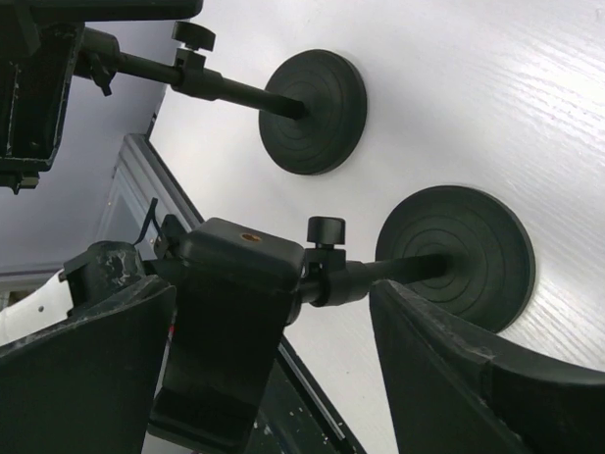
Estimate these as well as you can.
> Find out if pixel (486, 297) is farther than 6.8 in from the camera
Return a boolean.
True
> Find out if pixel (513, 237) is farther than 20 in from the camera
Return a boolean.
False
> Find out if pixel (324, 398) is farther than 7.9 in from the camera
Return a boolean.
True
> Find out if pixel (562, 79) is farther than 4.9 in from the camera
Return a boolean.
True
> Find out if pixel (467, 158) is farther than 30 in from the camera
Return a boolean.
False
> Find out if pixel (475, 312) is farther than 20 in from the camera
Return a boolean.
False
